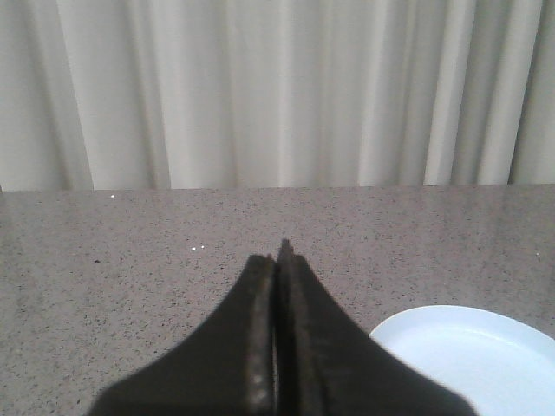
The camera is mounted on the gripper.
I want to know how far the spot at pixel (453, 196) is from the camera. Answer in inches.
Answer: The depth is 25.8 in.
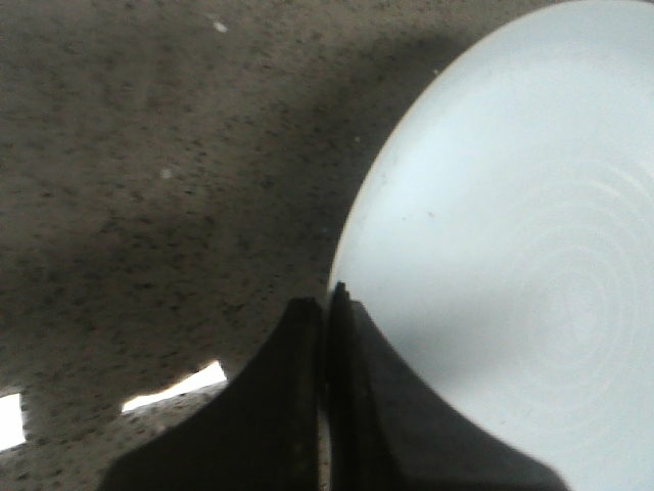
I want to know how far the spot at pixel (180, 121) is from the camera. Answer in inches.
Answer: The depth is 7.1 in.
